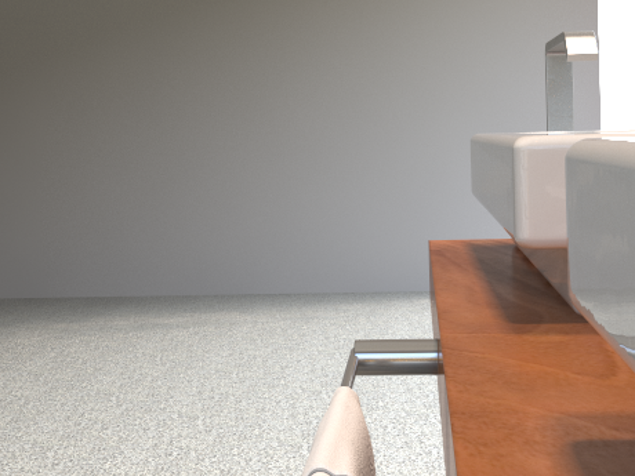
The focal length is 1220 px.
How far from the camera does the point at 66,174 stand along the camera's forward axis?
22.0ft

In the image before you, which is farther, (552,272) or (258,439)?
(258,439)

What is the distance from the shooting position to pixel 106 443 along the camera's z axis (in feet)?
11.6

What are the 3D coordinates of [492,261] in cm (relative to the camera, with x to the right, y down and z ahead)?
(20, 3, 143)

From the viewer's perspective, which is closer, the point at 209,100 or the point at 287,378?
the point at 287,378

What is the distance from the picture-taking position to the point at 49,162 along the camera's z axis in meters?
6.71

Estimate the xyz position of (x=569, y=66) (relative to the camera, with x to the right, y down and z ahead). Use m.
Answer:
(0.38, -0.26, 1.83)

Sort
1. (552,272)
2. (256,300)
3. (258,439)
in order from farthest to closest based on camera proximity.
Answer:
(256,300) > (258,439) > (552,272)

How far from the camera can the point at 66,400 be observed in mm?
4106

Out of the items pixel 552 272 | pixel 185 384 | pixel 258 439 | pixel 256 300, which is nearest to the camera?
pixel 552 272

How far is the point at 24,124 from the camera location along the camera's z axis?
671 centimetres

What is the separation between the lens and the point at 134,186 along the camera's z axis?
6.69 metres

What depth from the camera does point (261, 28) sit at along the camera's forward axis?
656 centimetres

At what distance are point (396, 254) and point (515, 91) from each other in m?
1.08

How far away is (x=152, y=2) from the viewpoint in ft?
21.6

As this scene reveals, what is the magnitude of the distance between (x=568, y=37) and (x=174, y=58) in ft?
17.0

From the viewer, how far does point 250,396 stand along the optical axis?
4.09 m

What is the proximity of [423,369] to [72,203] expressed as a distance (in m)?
5.85

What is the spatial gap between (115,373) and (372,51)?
2.68 metres

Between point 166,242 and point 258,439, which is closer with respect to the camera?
point 258,439

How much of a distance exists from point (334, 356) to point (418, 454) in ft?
4.84

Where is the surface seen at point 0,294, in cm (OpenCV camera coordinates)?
(-175, 31, 680)

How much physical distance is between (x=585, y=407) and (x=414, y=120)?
5909mm
